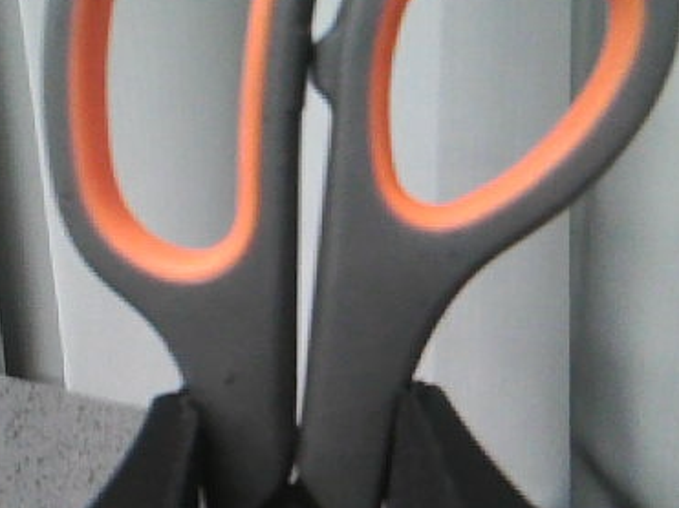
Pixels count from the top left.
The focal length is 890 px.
### Does the camera see the point at (x=517, y=159) from a shorter distance than the point at (x=383, y=103)? Yes or no?
no

### Does the camera see the point at (x=127, y=273) from a shorter distance than the point at (x=423, y=485)? Yes or no?
no

### Give me the direct distance from the point at (x=368, y=81) to the point at (x=127, y=273). Measure in inches. Leave out the unit.
1.5

### What's the depth of the point at (x=531, y=205) in this frame, in inches? Leave out the unit.
4.3

### The point at (x=368, y=81) is how far from the camera, in inches? Leave out the unit.
4.3

### What is the distance between the camera and the point at (x=75, y=83), in inches? Leave out the unit.
4.4

